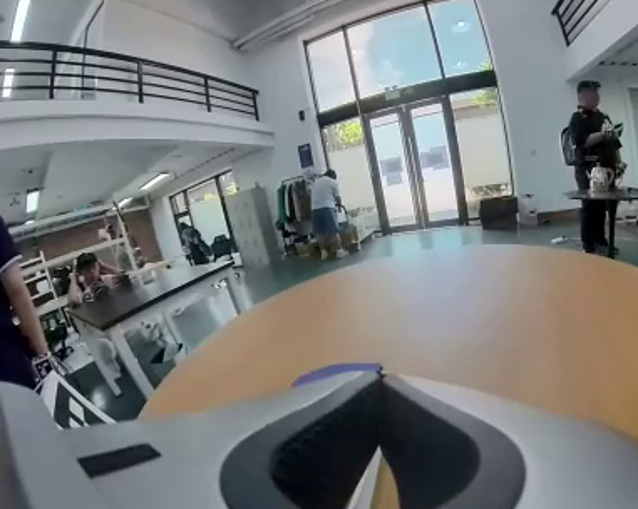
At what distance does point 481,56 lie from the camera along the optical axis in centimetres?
276.8

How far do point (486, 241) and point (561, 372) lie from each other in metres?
3.187

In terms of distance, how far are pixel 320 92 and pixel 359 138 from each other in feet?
3.798

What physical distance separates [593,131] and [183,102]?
4.929 metres

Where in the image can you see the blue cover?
(335, 370)

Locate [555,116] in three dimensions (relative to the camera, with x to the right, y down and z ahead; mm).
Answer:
(3278, -2067, 2341)

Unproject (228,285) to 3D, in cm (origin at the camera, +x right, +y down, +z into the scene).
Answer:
(-50.2, 16.9, 141.6)

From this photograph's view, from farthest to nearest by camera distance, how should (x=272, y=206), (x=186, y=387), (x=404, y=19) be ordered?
(x=272, y=206) > (x=404, y=19) > (x=186, y=387)

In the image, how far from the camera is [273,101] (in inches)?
177.76

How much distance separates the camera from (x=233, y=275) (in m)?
1.436

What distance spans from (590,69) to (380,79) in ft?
10.554

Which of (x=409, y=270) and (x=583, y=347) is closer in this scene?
(x=583, y=347)

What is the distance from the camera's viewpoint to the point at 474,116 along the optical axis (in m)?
3.177

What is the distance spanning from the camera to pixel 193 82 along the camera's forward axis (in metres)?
3.421

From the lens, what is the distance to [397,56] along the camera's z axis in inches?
134.98

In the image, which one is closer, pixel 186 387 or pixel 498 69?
pixel 186 387

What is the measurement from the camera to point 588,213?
144.9cm

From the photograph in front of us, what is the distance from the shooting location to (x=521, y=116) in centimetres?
263.5
